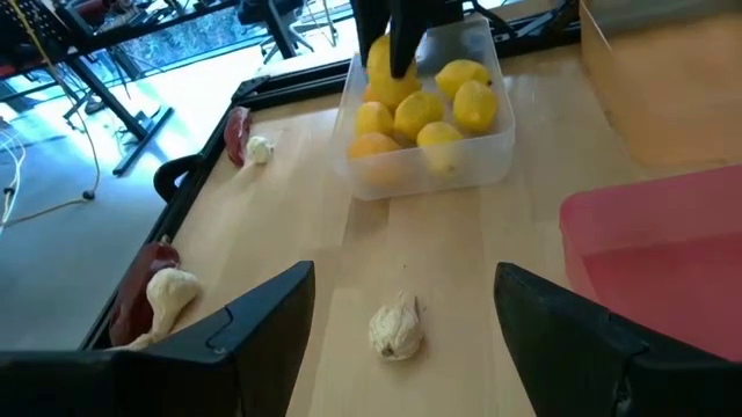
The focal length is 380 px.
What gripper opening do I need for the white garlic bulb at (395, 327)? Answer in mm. 40 millimetres
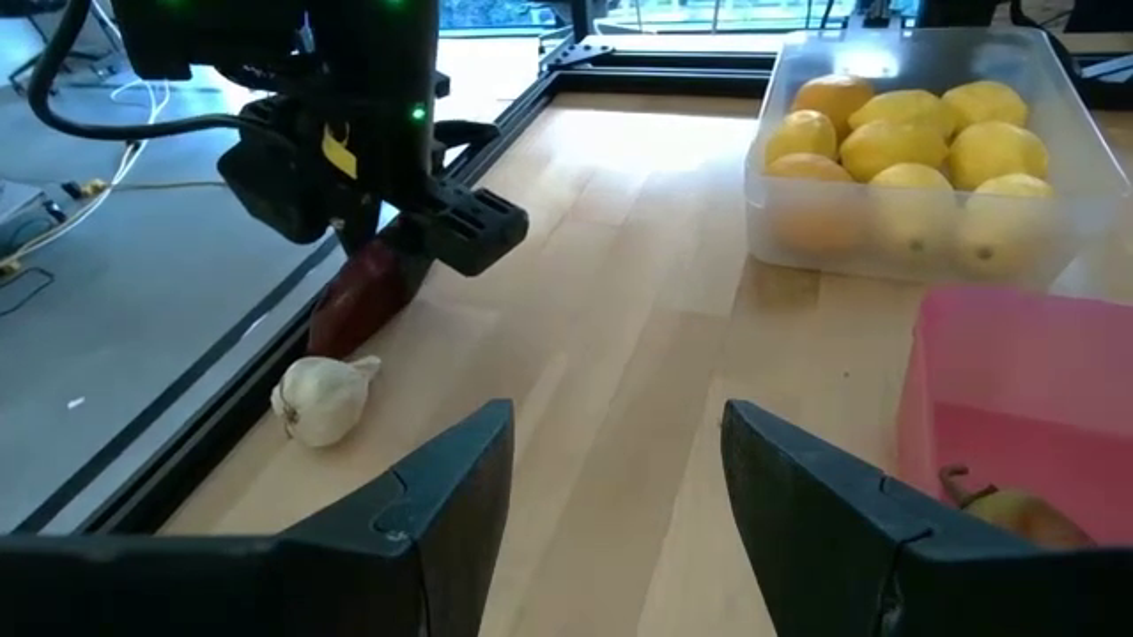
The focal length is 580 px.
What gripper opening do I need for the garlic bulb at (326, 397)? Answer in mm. 48 millimetres
